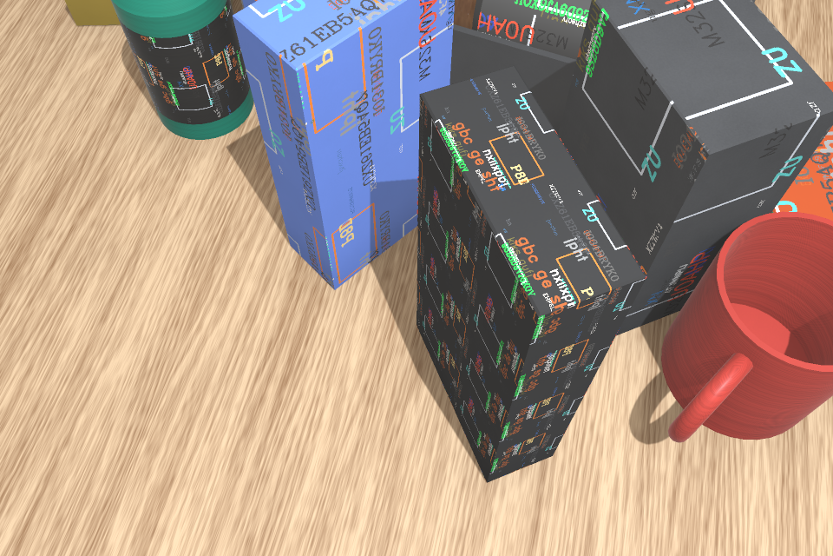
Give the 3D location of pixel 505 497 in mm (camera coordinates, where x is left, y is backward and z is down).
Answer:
(-44, -395, 110)

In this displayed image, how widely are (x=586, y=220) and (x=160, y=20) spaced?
0.28 m

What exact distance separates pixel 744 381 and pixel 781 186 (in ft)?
0.29

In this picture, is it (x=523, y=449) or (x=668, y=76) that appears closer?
(x=668, y=76)

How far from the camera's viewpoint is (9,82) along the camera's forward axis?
1.734 feet

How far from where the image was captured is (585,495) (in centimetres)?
39.6

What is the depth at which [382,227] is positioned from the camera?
441 mm

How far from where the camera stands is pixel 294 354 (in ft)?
1.42

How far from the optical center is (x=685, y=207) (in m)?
0.33

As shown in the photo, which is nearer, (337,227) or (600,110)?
(600,110)

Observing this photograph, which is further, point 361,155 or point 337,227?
point 337,227

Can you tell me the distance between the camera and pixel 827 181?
1.397 ft

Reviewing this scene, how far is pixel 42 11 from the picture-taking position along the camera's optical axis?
0.56 m

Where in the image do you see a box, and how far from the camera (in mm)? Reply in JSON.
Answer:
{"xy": [512, 269], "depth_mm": 245}

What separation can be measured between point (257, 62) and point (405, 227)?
161 millimetres

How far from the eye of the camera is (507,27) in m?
0.49

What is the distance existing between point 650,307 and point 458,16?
22.0cm

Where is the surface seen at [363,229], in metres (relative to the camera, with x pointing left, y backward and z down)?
(0.029, -0.427, -0.026)
